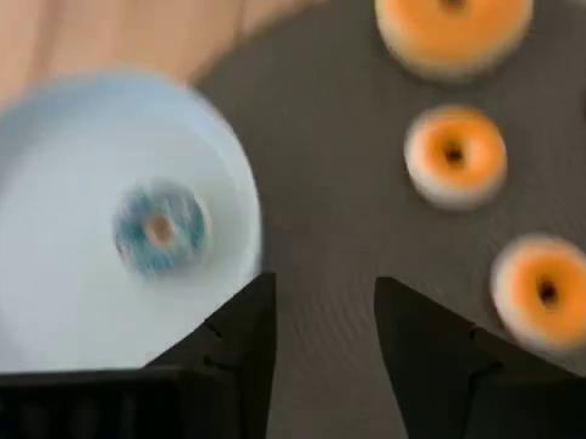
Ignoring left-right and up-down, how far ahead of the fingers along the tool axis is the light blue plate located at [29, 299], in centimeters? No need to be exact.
Roughly 8 cm ahead of the tips.

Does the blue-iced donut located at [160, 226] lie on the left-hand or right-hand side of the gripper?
I'm going with left.

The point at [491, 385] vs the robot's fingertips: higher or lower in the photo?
In the photo, the point at [491, 385] appears lower than the robot's fingertips.

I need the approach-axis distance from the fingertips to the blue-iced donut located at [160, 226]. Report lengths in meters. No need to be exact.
It's 0.09 m.

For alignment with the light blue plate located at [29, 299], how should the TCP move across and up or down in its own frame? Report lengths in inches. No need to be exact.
It's 6 in left and 2 in down in the gripper's frame.

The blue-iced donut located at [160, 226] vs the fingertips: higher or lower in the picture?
The blue-iced donut located at [160, 226] is higher in the picture.

